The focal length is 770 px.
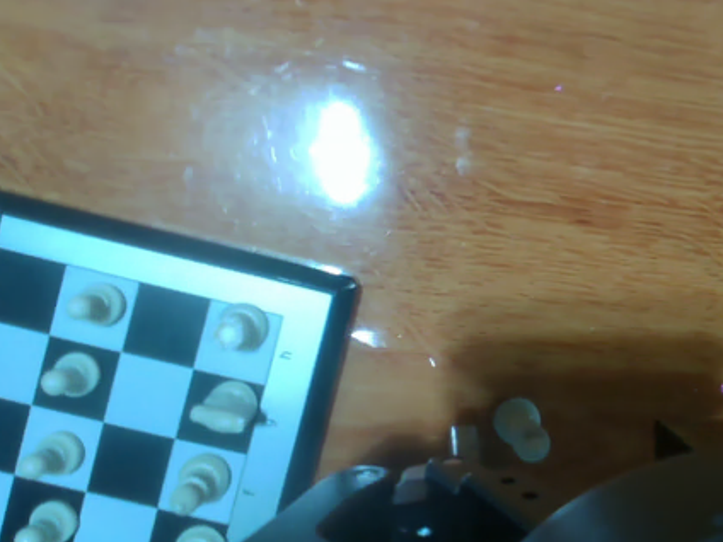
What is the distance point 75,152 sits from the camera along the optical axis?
0.866 feet

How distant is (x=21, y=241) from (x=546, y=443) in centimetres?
18.1

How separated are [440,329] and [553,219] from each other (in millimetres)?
54

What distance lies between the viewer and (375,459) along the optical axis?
0.261m

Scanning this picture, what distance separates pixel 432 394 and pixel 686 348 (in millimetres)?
89

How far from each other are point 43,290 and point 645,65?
209 millimetres

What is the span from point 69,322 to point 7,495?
5.6 cm

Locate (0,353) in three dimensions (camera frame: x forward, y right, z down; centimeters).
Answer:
(25.1, -11.0, 2.5)

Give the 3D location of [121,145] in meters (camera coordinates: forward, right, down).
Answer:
(0.263, -0.078, -0.041)

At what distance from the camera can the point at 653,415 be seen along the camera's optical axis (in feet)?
0.845

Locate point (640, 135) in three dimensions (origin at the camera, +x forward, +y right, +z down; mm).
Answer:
(256, 95, -46)

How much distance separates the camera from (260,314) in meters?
0.247

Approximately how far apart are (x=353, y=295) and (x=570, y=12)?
121 mm

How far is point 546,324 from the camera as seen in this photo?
0.259 metres

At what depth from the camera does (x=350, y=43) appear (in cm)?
26.0

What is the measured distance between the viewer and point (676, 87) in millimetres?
255

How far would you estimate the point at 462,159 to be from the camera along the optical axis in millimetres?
259

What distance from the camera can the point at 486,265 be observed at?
259 millimetres
